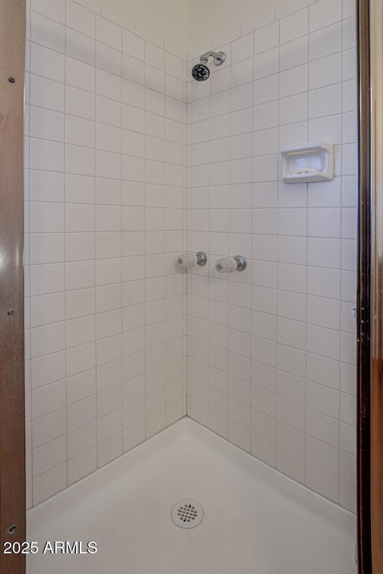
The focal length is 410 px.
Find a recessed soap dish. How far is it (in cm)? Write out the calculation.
Location: (308, 163)
Opposite edges: (282, 167), (333, 158)
Apparent size = √((333 - 282)² + (167 - 158)²) = 52 px
Physical size ≈ 17.0 cm
Distance from the camera = focal length · physical size / apparent size = 410 · 17.0 / 52 = 134.0 cm
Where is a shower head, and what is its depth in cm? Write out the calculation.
Location: (203, 67)
Opposite edges: (193, 77), (224, 52)
Apparent size = √((224 - 193)² + (77 - 52)²) = 40 px
Physical size ≈ 14.3 cm
Distance from the camera = focal length · physical size / apparent size = 410 · 14.3 / 40 = 146.6 cm
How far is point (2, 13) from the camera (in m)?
0.925
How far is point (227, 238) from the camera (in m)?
1.688
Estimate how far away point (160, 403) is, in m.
1.806
